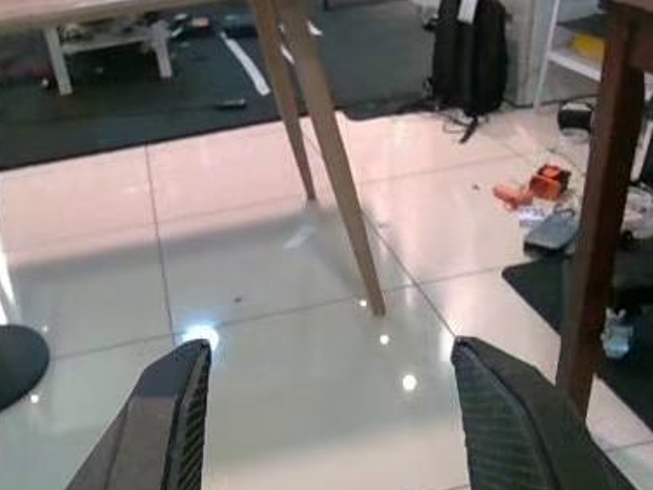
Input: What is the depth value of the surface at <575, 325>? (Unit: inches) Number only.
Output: 41.1
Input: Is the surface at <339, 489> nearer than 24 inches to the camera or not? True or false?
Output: false
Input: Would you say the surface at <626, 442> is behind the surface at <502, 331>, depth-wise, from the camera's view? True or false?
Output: false
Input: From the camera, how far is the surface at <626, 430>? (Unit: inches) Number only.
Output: 44.8
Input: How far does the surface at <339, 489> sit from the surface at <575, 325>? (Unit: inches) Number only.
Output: 16.5
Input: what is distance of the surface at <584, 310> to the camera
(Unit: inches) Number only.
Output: 40.4
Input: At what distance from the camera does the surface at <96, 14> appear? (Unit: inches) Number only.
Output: 40.0
